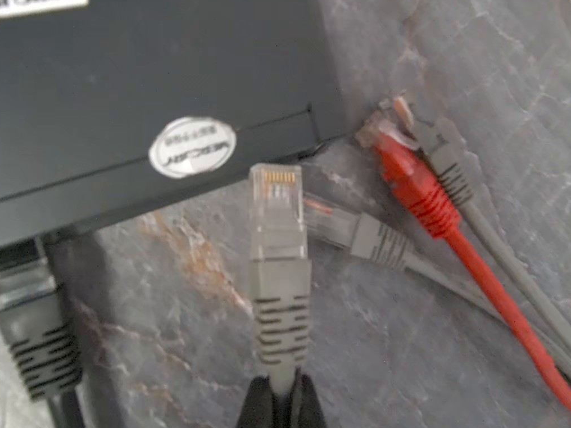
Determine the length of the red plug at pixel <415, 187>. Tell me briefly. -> Best guess, 3.7 centimeters.
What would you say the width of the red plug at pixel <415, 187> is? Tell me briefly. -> Something like 1.4 centimeters.
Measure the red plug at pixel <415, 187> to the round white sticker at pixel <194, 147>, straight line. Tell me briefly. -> 7.2 centimeters
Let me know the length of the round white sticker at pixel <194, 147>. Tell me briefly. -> Looks like 2.0 centimeters.
